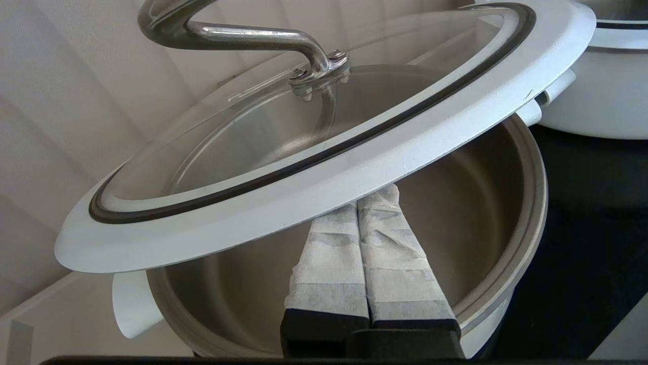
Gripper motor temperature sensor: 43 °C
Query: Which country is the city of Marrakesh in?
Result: Morocco
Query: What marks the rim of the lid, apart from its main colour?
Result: A dark ring runs around the lid between its pale rim and the clear glass.
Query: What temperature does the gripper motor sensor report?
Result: 43 °C
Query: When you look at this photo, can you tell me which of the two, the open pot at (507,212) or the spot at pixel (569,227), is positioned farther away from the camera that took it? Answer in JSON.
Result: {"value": "spot at pixel (569,227)"}
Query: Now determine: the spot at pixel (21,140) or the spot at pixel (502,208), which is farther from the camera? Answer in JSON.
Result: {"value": "spot at pixel (21,140)"}
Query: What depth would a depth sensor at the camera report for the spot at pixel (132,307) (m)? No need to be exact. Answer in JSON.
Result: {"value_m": 0.27}
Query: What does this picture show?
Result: It shows a gripper with taped fingers at a tilted glass lid over a pale pot, with part of another pot nearby.
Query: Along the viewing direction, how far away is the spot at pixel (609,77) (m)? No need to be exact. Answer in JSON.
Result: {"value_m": 0.29}
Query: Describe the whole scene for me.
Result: A pale pot with a shiny metal interior sits with its glass lid tilted over it, and the lid has a curved metal handle. Two gripper fingers wrapped in whitish tape reach in from the bottom edge towards the lid. Part of another pale pot is visible at the top right, beside a dark surface.
